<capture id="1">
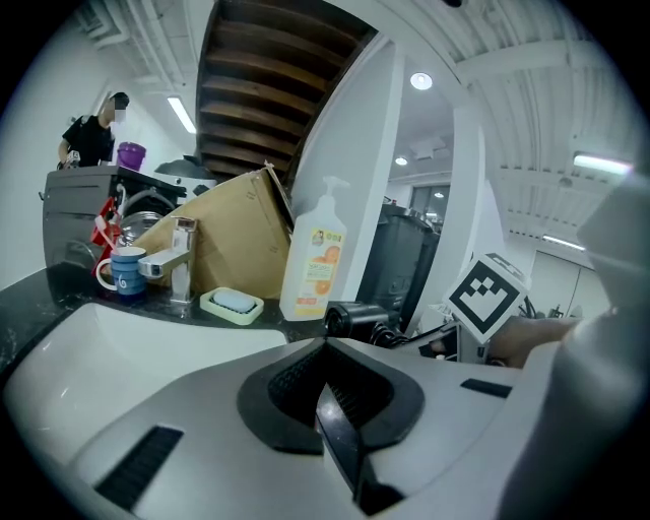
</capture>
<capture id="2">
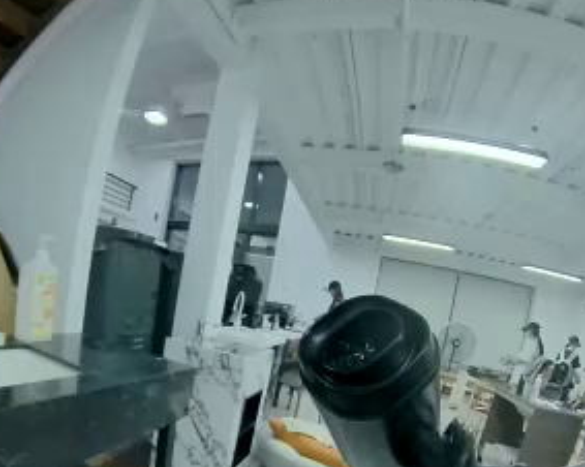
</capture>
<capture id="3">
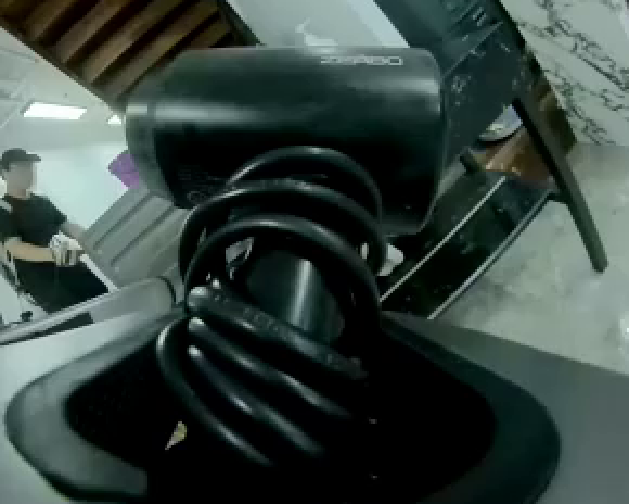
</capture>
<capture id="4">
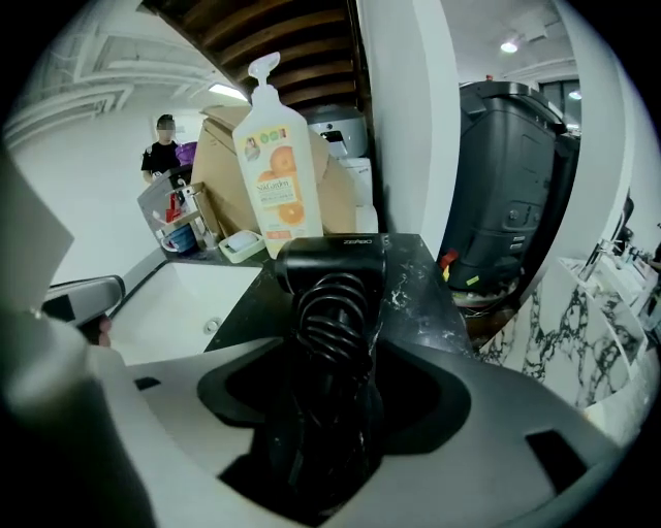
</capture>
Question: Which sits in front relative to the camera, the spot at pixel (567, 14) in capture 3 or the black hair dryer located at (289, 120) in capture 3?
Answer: black hair dryer located at (289, 120) in capture 3

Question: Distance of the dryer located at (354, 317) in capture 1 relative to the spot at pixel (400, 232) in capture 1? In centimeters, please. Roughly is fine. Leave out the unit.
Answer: 82

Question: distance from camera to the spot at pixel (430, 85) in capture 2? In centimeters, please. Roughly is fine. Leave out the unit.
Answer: 243

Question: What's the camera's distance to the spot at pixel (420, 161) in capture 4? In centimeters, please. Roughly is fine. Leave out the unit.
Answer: 44

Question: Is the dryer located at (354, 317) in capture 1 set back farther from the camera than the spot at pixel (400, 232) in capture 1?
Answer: no

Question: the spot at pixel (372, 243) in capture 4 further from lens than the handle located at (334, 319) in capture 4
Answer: yes

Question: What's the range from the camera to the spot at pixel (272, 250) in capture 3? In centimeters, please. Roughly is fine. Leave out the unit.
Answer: 10

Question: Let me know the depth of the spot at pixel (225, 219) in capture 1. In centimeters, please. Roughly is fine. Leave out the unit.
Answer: 27

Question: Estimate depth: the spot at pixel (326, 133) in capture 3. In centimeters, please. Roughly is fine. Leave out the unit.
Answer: 10

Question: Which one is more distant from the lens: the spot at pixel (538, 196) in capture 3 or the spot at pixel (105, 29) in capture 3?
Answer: spot at pixel (105, 29) in capture 3

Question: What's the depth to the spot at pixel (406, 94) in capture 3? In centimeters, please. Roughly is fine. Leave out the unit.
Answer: 10

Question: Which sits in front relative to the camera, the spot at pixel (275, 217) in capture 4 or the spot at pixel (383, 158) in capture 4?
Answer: spot at pixel (275, 217) in capture 4

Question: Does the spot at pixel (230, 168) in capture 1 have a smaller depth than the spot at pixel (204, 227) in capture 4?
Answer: no

